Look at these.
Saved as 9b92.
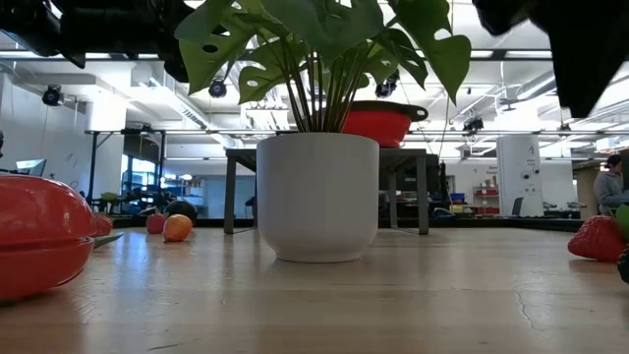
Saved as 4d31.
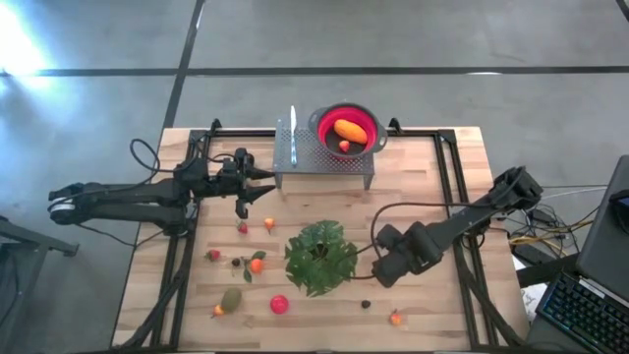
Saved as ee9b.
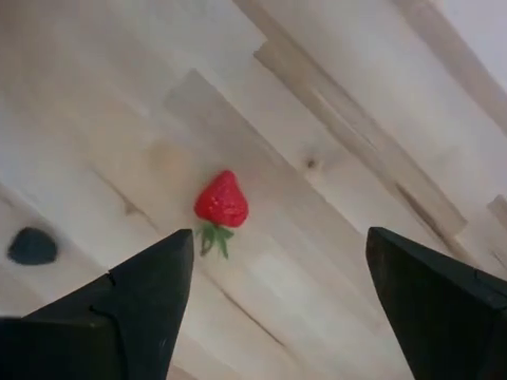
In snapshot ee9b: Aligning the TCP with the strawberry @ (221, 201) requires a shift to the left.
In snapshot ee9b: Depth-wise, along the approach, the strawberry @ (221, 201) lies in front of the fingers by 3.5 in.
